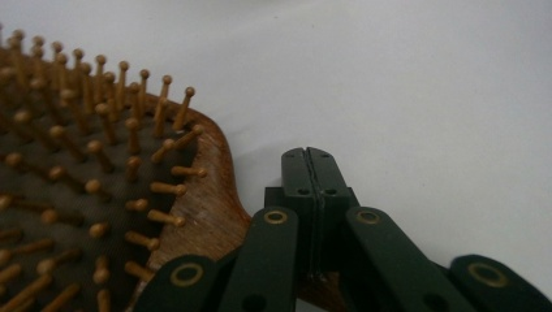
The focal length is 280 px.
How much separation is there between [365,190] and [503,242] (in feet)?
0.196

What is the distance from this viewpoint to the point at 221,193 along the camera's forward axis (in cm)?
8.0

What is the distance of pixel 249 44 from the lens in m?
0.140

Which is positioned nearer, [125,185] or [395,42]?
[125,185]

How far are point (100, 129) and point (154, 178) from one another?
0.022 metres

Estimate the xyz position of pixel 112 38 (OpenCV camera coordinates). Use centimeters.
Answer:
(-7.8, -5.6, 13.3)

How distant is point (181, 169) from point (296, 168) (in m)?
0.033

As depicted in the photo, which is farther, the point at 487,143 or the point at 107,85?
the point at 487,143

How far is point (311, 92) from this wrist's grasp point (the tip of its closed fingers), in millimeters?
43

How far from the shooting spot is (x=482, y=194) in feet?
0.400

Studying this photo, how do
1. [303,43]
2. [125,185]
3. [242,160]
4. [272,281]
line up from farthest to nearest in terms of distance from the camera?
[303,43] > [242,160] > [125,185] > [272,281]

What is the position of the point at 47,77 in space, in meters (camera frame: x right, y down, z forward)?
(-0.067, -0.023, 0.082)

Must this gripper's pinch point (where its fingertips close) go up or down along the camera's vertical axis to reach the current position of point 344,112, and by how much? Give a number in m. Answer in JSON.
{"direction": "up", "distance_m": 0.028}

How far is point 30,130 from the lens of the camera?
7.0 cm

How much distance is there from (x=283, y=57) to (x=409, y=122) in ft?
0.223

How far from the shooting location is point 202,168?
8.0 cm

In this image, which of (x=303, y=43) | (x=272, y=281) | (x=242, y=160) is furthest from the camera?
(x=303, y=43)

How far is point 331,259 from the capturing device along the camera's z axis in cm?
7.5

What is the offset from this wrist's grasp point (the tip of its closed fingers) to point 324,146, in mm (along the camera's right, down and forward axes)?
(11, -12, 9)

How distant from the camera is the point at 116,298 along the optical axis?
0.215ft

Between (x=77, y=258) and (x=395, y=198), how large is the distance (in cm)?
10.9

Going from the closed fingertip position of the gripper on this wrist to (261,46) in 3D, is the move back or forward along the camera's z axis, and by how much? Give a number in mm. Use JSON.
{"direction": "forward", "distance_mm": 27}

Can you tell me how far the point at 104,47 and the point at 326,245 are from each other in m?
0.132

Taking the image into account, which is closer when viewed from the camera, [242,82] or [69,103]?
[69,103]

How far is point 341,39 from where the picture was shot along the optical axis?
148 mm

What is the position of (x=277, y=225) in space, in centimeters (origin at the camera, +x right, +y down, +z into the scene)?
(0.0, 1.6, 6.3)

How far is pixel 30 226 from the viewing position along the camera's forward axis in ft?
0.216
